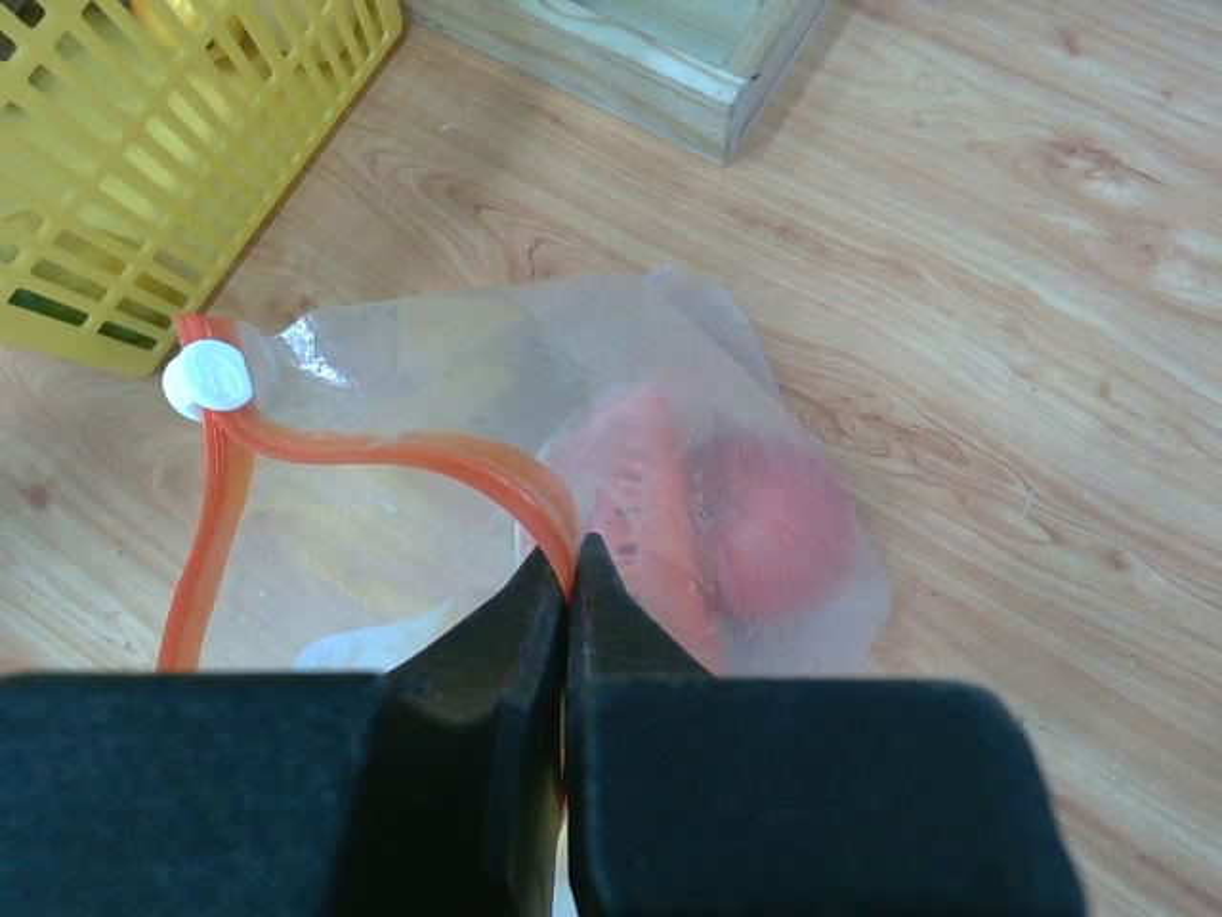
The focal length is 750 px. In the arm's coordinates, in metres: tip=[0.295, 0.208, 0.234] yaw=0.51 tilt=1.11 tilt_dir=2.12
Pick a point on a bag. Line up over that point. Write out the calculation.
Bag: at (736, 558)
Spot straight below the gripper: (625, 600)
Offset right in the image ≈ 0.051 m
Offset up in the image ≈ 0.017 m
Image right, in the arm's axes = (cos(yaw), sin(yaw)) = (cos(0.51), sin(0.51)) = (0.873, 0.488)
Image up, in the arm's axes = (-sin(yaw), cos(yaw)) = (-0.488, 0.873)
Move = offset right * image right + offset up * image up = 0.051 * (0.873, 0.488) + 0.017 * (-0.488, 0.873) = (0.036, 0.040) m
Goal = tip + move = (0.295, 0.208) + (0.036, 0.040) = (0.331, 0.248) m
Distance to move = sqrt(0.036^2 + 0.040^2) = 0.054 m
Lined up before moving (within 0.02 m)? 0.054 >= 0.02, so no
